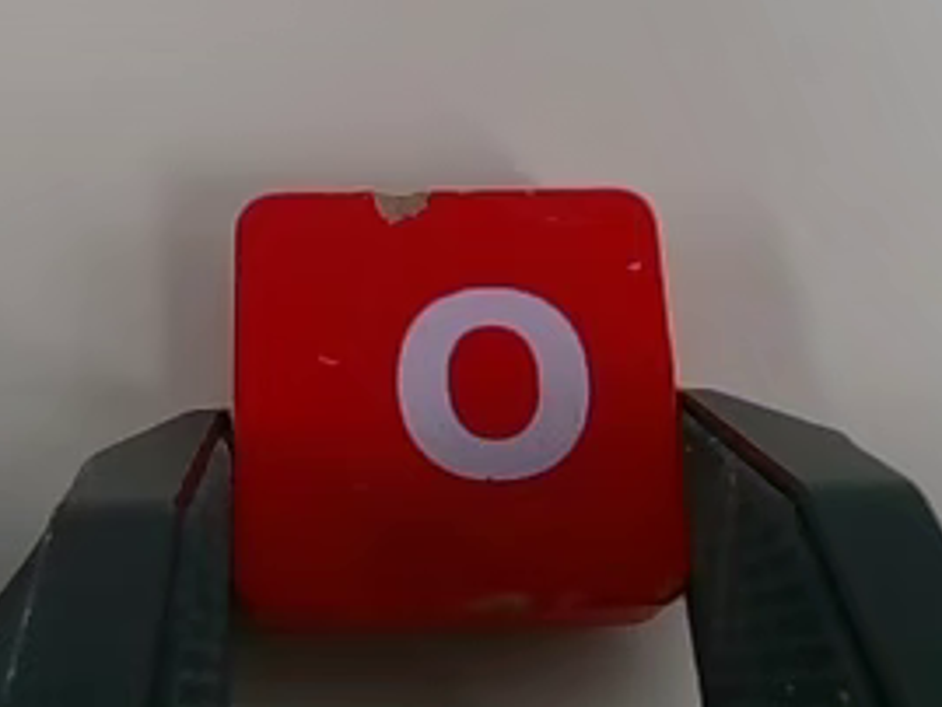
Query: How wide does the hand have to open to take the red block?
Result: 0.031 m
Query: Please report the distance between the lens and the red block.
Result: 0.099 m
